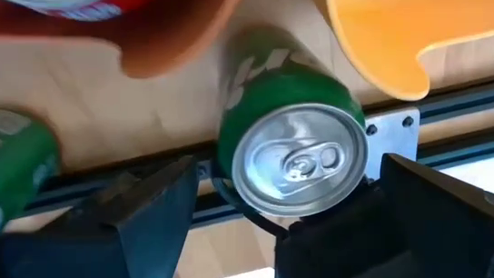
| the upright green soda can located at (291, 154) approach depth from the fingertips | 1 cm |
